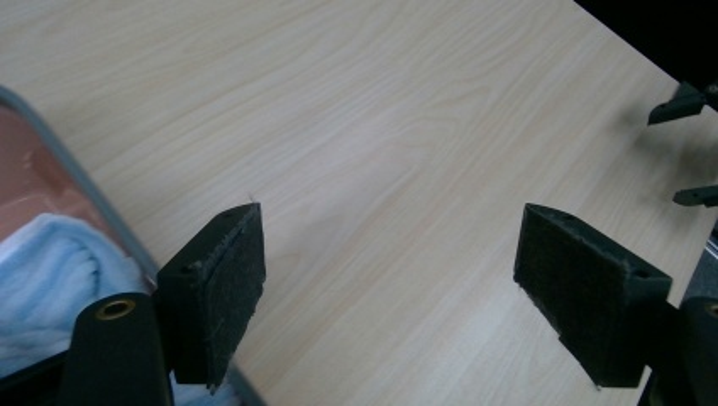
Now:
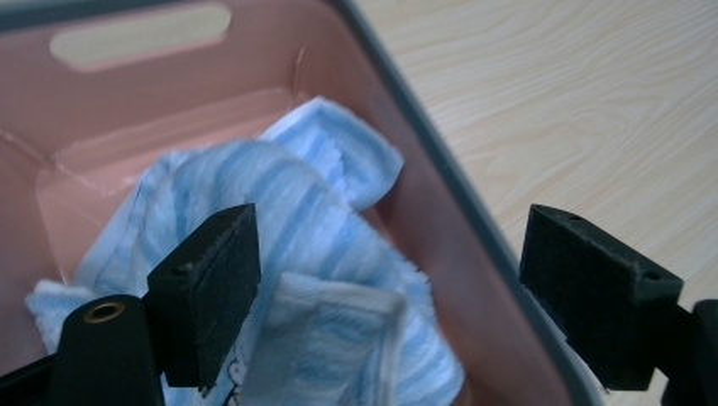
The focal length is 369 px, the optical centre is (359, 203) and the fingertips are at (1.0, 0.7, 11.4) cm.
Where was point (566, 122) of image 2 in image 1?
[392, 140]
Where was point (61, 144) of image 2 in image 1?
out of view
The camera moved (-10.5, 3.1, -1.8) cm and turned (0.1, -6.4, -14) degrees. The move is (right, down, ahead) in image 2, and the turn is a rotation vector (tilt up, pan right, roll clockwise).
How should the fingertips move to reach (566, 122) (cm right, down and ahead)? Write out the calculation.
In image 1: (392, 140)
Lens distortion: small
With the camera's turn undone = (392, 140) rotated by (-0.1, 6.4, 14) degrees = (448, 155)
Shift in x = 448 - 566 = -118 px
Pixels from centre = 448 - 359 = 89 px
Depth = (focal length * move right - pixels from centre * move ahead) / shift = (369 * (-10.5) - 89 * (-1.8)) / (-118) = (-3874.5 - (-160.2)) / (-118) = -3714.3 / (-118) = 31.5 cm
Right of the camera ≈ 17.9 cm
Down from the camera ≈ -6.9 cm
Offset = (right, down, depth) - fingertips = (17.9, -6.9, 31.5) - (1.0, 0.7, 11.4) = (16.9, -7.6, 20.1) cm
Would the fingertips close on that exact spot? no
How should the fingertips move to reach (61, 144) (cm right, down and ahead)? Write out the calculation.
In image 1: out of view, so can't triangulate
Estimated depth ≈ 20.4 cm
Right of the camera ≈ -16.7 cm
Down from the camera ≈ -3.3 cm
Offset = (right, down, depth) - fingertips = (-16.7, -3.3, 20.4) - (1.0, 0.7, 11.4) = (-17.7, -4.0, 9.0) cm
Would the fingertips close on that exact spot? no
